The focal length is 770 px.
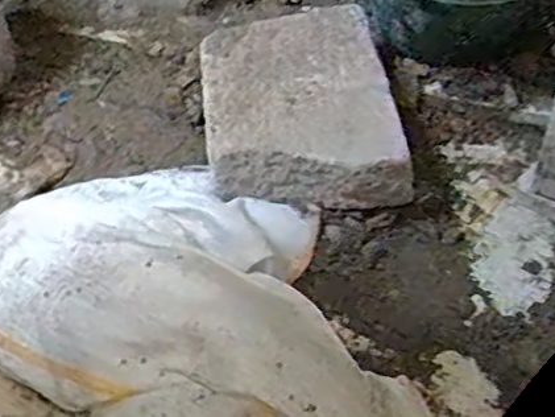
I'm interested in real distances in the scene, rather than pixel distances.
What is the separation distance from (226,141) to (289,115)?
0.072 m

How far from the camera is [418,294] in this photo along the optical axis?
0.752 metres

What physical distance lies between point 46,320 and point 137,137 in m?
0.269

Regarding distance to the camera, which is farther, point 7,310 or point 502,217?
point 502,217

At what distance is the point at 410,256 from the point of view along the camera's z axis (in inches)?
30.70

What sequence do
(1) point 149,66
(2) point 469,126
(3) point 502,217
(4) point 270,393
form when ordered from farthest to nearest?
(1) point 149,66 > (2) point 469,126 > (3) point 502,217 > (4) point 270,393

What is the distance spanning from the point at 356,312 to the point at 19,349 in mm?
315

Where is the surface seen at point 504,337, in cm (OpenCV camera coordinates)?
(21.3, 12.1, 72.0)

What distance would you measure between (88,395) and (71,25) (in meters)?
0.580

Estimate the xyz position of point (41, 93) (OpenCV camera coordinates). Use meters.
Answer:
(-0.286, -0.140, 0.943)

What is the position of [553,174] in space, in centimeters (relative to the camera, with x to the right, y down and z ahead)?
(28.9, -3.5, 80.2)

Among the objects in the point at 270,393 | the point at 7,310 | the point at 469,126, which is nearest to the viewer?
the point at 270,393

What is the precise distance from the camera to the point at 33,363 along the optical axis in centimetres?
70.0

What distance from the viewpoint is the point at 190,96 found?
0.937 metres

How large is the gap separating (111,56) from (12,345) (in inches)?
17.43

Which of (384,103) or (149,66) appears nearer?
(384,103)

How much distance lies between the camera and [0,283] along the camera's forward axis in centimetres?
75.9

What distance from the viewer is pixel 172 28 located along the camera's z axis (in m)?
1.025

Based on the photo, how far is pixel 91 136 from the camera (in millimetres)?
911

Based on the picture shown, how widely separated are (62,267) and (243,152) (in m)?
0.210

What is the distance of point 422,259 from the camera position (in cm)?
78.1

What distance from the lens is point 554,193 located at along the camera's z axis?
81.8 centimetres
